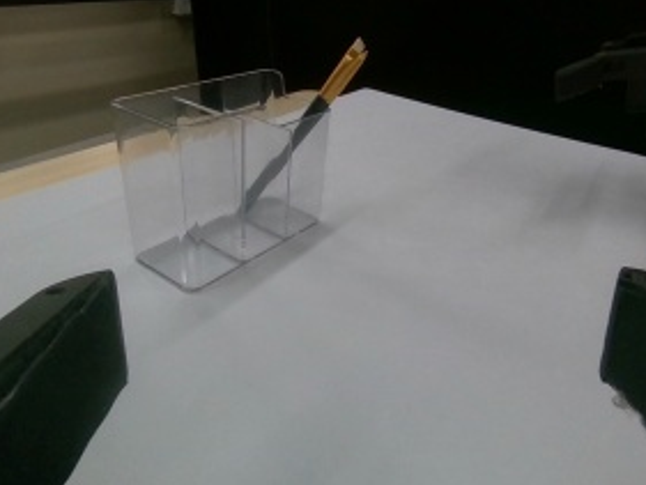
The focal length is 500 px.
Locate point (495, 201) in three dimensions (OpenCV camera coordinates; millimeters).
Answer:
(148, -35, 432)

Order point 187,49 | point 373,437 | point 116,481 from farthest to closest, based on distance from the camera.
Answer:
1. point 187,49
2. point 373,437
3. point 116,481

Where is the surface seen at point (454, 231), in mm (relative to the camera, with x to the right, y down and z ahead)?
(99, -9, 380)

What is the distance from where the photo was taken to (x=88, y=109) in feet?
5.123

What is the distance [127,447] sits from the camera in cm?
20.0

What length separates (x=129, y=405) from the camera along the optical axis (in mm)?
217

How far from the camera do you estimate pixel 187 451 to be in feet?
0.658

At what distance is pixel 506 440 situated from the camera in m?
0.219

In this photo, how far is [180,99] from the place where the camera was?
0.942ft

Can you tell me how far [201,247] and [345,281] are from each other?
0.300ft

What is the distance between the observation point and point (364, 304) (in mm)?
294

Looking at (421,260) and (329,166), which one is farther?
(329,166)

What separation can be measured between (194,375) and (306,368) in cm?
5.5

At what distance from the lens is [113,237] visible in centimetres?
33.4

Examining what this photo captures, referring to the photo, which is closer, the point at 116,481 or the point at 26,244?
the point at 116,481

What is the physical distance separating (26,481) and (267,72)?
1.040ft

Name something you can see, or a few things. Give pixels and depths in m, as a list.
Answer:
- organiser (221, 175): 0.272 m

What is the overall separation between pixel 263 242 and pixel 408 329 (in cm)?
11.0
